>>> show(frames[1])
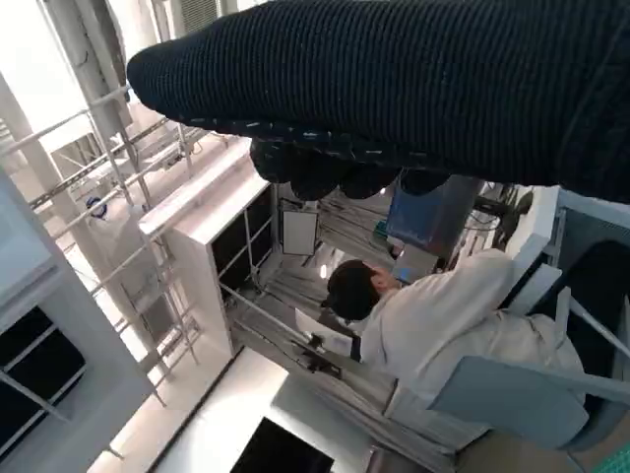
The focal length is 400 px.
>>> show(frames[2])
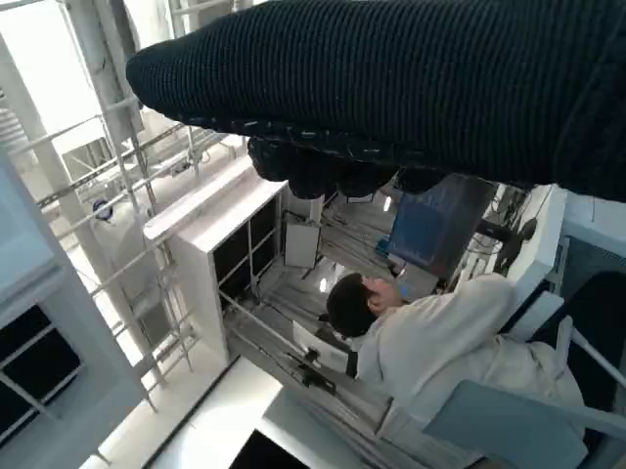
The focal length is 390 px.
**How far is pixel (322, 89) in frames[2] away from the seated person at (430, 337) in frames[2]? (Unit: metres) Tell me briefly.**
Looks like 1.032 m.

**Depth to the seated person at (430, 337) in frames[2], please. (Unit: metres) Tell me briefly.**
Estimated at 1.011 m.

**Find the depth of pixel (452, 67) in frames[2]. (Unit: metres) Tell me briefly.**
Somewhere near 0.060 m.

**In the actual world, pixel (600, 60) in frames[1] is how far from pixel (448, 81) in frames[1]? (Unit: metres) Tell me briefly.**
Just about 0.019 m.

